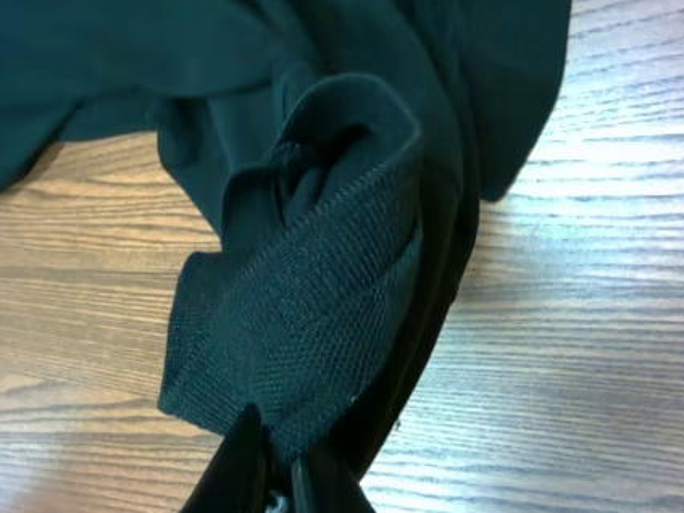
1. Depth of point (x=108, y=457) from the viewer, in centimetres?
37.5 centimetres.
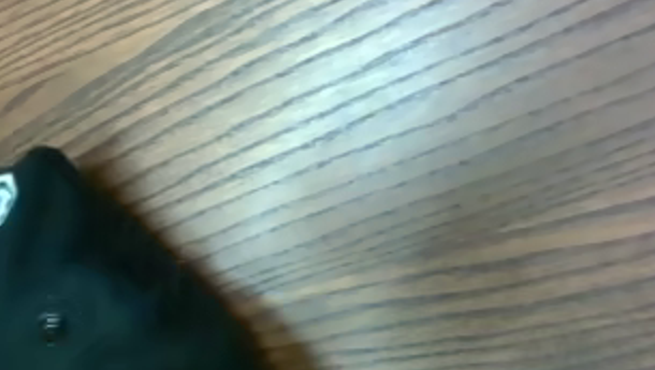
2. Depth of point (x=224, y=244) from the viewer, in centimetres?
29.3 centimetres.
